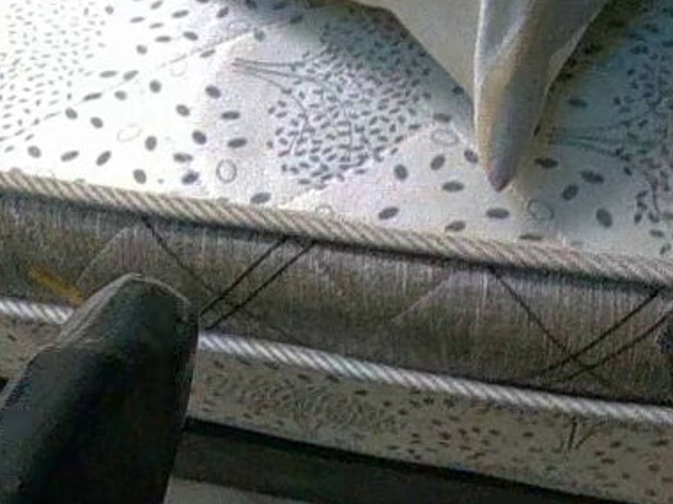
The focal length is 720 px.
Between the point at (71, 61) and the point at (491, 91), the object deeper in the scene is the point at (71, 61).
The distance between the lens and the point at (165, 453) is 8.6 centimeters.
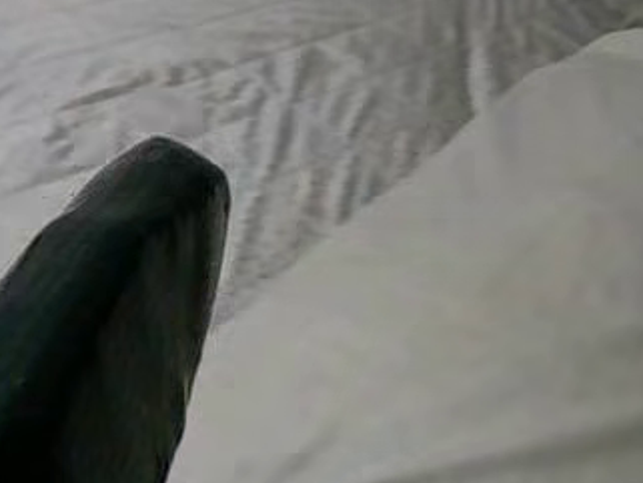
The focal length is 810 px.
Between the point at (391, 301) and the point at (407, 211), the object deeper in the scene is the point at (407, 211).
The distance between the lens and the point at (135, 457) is 7.9 centimeters.
